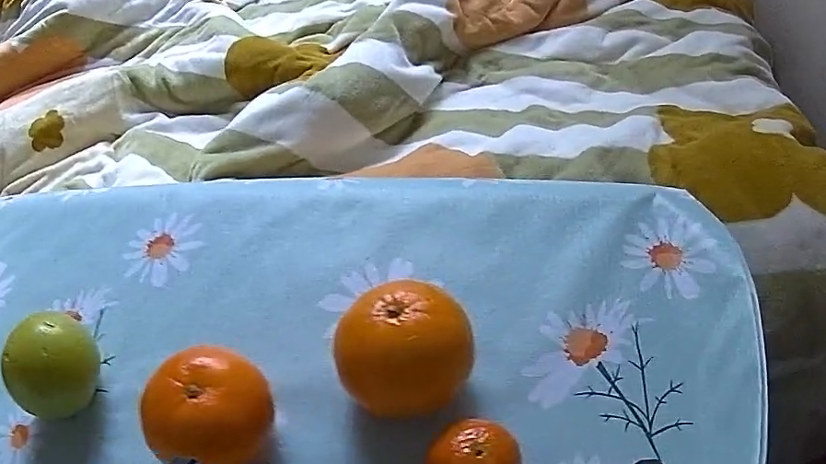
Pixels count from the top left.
### Would someone who claims the green apple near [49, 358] lies left of the image centre be mistaken?
no

### Suppose the big orange near [401, 342] is dragged straight away from the green apple. Which way does it move in the camera's view, right or left?
right

